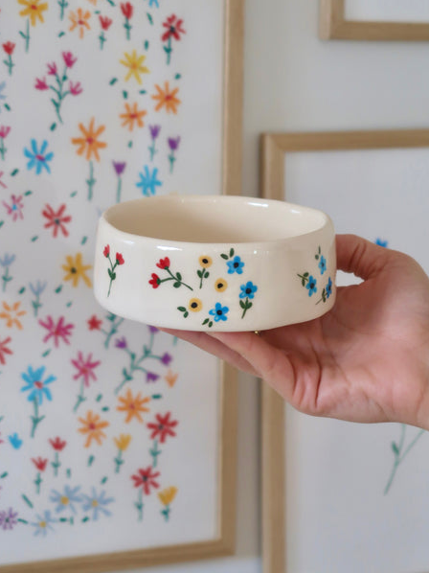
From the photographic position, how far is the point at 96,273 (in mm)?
553

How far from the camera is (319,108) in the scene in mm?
811

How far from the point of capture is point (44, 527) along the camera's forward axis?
819 millimetres

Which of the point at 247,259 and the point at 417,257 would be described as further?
the point at 417,257

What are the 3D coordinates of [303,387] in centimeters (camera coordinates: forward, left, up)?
(66, -8, -9)

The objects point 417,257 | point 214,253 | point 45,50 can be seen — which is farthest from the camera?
point 417,257

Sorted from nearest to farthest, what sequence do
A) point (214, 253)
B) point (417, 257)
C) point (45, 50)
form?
point (214, 253)
point (45, 50)
point (417, 257)

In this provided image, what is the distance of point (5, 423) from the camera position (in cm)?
78

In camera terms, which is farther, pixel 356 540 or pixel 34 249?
pixel 356 540

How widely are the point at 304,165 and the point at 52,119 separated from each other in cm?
28

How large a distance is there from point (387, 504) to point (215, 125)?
513mm

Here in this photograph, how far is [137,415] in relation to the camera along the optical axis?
32.1 inches

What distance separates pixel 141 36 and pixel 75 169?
0.15 meters

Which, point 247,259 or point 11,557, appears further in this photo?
point 11,557

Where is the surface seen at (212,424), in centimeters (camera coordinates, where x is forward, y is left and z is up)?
(84, 0, -16)

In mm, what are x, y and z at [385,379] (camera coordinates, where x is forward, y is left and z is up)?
(666, -160, -87)

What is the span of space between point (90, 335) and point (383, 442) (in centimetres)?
38

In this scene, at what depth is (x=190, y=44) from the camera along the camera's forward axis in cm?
75

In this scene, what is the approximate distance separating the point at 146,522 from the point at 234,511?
106mm

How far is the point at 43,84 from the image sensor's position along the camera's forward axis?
2.37 feet

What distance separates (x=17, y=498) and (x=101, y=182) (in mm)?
365

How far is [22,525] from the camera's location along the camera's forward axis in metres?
0.81

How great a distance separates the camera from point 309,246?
0.52 m
